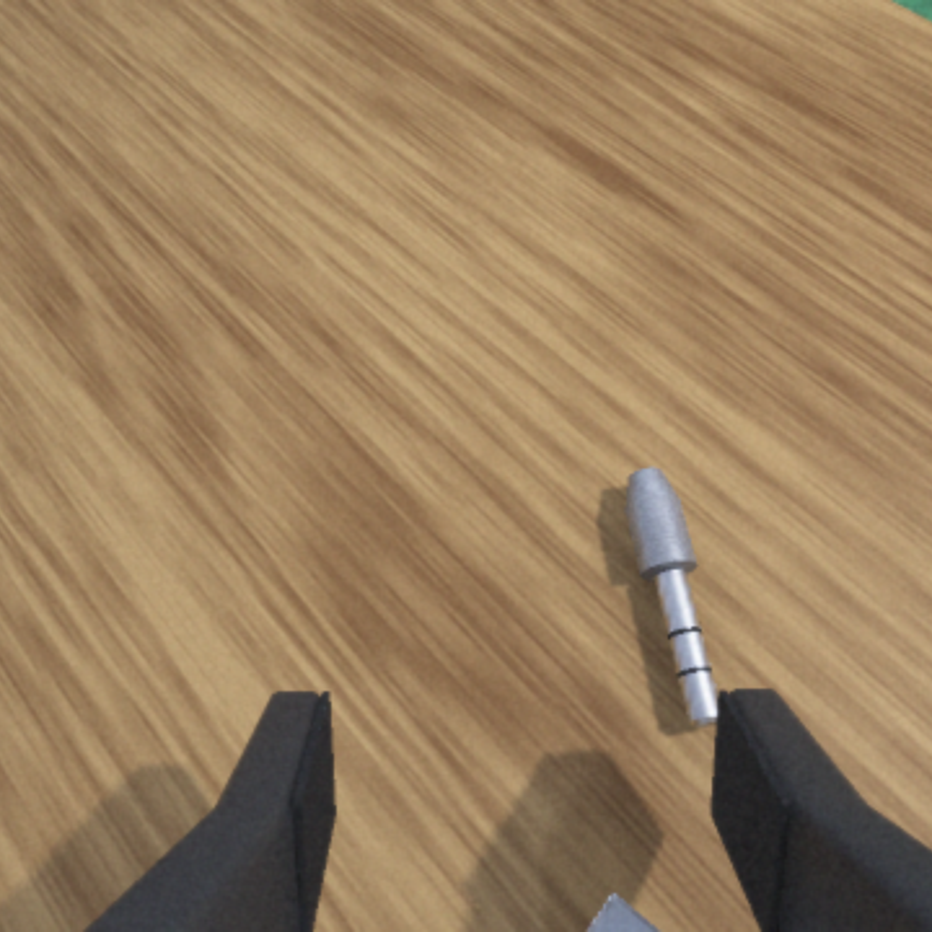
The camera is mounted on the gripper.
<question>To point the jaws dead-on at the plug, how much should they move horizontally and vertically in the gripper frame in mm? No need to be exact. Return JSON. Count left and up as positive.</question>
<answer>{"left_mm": -31, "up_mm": 14}</answer>
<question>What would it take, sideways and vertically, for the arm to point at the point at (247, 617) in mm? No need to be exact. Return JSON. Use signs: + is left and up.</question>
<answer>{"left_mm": 55, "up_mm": 0}</answer>
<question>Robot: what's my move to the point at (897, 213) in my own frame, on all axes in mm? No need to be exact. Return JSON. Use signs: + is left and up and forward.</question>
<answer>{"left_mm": -92, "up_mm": 83, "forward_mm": 96}</answer>
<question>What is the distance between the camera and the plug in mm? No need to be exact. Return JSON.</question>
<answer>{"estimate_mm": 181}</answer>
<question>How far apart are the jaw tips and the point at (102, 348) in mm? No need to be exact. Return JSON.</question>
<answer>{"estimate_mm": 150}</answer>
